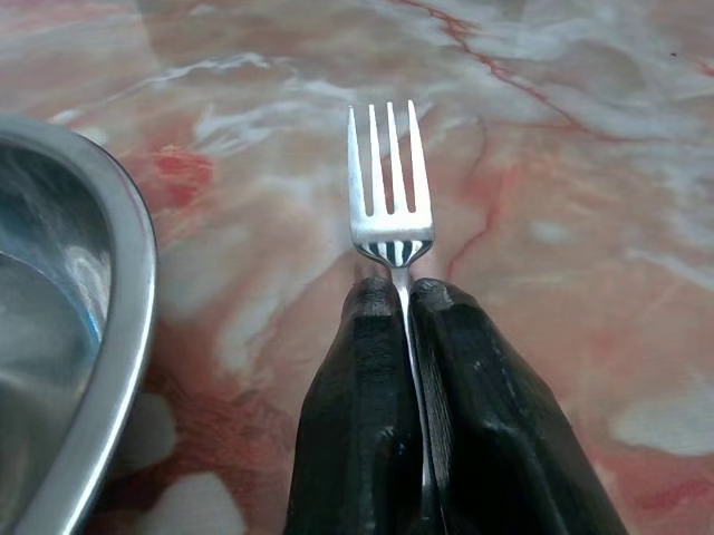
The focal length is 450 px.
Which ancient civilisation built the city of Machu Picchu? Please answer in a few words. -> The Inca civilisation
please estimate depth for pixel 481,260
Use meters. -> 0.144
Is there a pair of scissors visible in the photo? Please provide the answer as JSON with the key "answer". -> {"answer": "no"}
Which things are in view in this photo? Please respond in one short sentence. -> A fork, black gripper fingers, part of a metal bowl and a marble-patterned surface are in view.
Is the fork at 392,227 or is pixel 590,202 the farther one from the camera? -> pixel 590,202
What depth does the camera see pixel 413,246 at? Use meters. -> 0.131
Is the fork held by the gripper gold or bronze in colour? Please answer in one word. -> Silver
